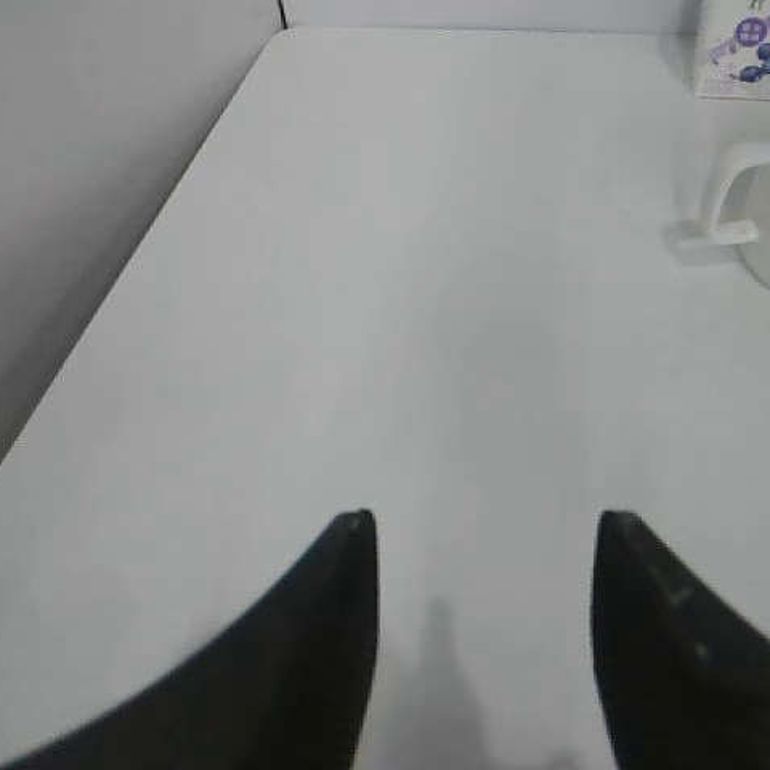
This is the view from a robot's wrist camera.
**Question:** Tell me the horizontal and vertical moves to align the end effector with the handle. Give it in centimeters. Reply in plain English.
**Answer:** Aligning the claw with the handle in the gripper frame takes 13.0 cm right and 2.7 cm up.

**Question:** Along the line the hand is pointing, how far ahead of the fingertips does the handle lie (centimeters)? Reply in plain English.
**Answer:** Ignoring sideways offset, the handle is ahead of the fingertips along the approach axis by 28.8 cm.

